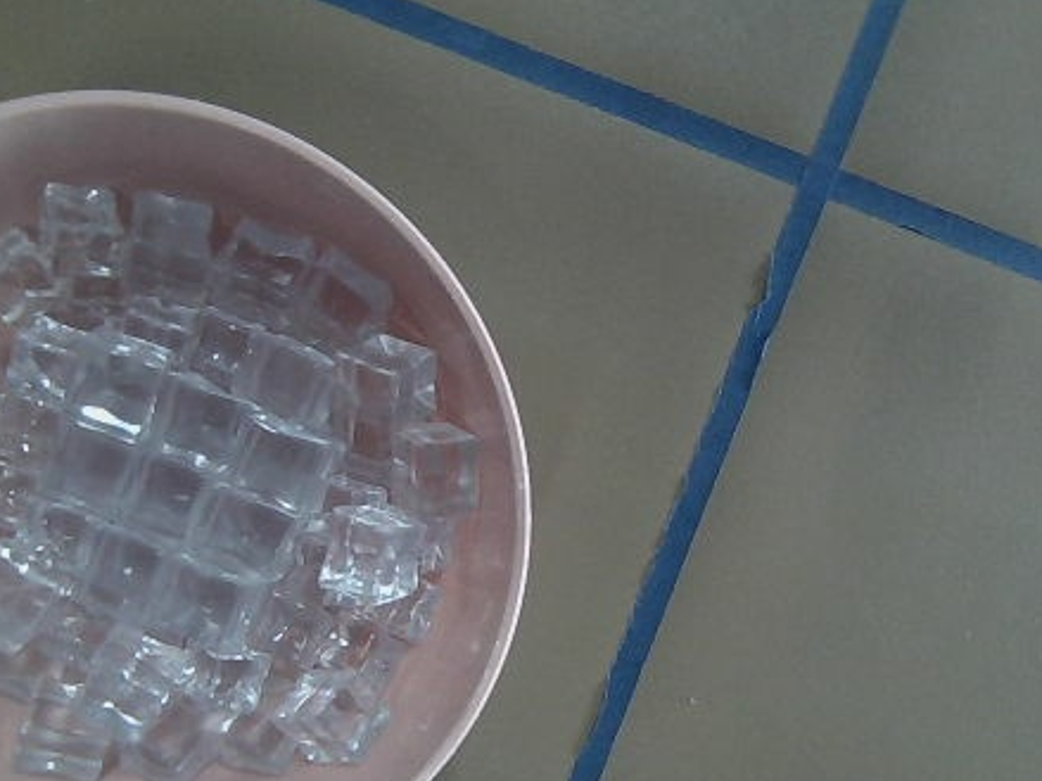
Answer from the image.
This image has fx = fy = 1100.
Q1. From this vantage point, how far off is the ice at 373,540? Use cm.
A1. approx. 31.9 cm

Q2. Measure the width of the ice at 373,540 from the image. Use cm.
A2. approx. 2.6 cm

